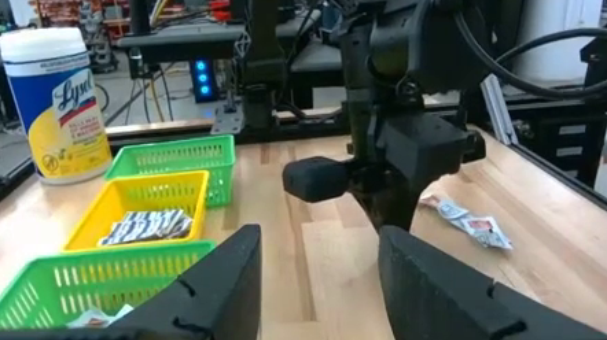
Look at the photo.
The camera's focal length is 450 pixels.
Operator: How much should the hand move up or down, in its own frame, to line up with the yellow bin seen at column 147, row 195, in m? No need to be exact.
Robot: down by 0.15 metres
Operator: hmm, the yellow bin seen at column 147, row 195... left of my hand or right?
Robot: left
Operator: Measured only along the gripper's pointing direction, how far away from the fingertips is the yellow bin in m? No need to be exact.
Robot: 0.38 metres
